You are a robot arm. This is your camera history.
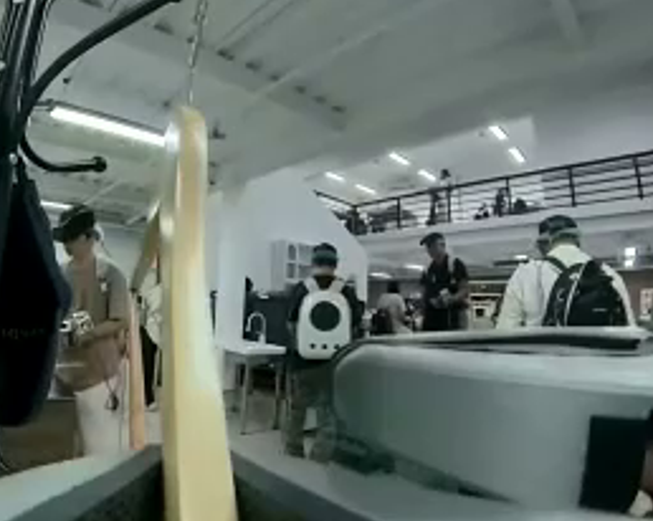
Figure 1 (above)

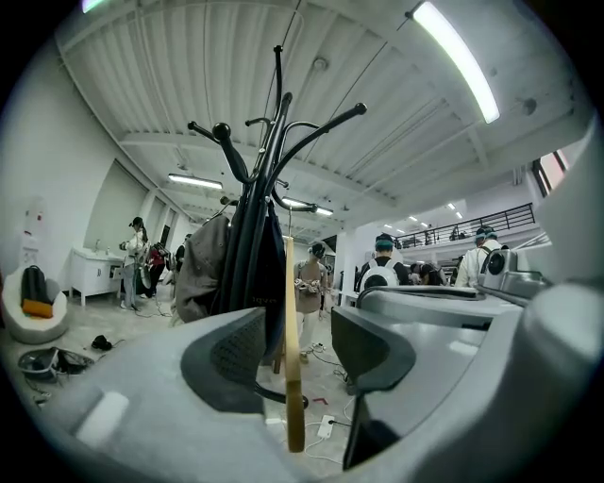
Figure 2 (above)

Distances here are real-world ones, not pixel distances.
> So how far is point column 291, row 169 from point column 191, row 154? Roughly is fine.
189 centimetres
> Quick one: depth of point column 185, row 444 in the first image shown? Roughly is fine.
9 centimetres
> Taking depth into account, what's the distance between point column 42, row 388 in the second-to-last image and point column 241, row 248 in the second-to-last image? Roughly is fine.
417 centimetres
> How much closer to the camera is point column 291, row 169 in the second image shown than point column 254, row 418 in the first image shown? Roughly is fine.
172 centimetres
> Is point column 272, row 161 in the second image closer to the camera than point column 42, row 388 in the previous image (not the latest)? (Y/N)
Y
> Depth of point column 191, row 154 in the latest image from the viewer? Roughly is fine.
196 centimetres
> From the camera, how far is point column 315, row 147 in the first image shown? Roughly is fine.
382 centimetres
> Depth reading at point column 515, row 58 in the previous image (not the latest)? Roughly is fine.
270 centimetres
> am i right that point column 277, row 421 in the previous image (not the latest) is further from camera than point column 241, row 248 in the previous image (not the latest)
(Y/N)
N
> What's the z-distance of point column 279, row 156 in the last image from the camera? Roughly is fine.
29 centimetres
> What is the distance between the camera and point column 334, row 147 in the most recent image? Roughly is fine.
186 centimetres
